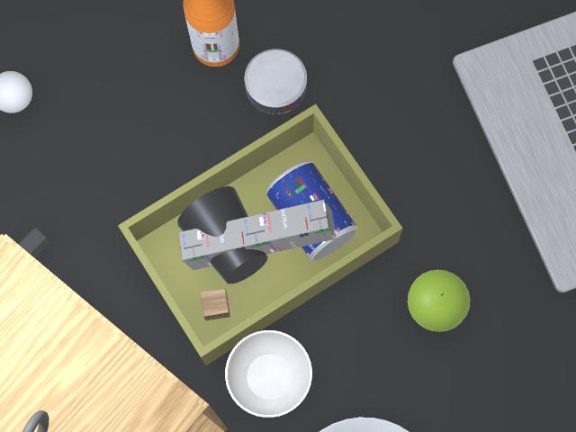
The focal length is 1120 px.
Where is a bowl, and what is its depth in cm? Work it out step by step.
Pixel: (268, 373)
Endpoints: (268, 330), (268, 417)
Size in pixels = 417 − 330 = 87 px
True size ≈ 10.8 cm
Depth = focal length × true size / size in pixels = 1120 × 10.8 / 87 = 139.0 cm
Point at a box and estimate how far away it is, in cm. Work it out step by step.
Pixel: (261, 233)
Endpoints: (181, 251), (332, 218)
Size in pixels = √((332 − 181)² + (251 − 218)²) = 155 px
True size ≈ 19.5 cm
Depth = focal length × true size / size in pixels = 1120 × 19.5 / 155 = 140.9 cm
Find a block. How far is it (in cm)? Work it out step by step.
Pixel: (215, 304)
Endpoints: (213, 289), (217, 318)
Size in pixels = √((217 − 213)² + (318 − 289)²) = 29 px
True size ≈ 3.7 cm
Depth = focal length × true size / size in pixels = 1120 × 3.7 / 29 = 142.9 cm
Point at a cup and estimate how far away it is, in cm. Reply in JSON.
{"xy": [214, 224], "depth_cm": 140.6}
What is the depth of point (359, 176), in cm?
143.5
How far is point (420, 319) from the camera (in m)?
1.41
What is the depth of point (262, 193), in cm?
150.6
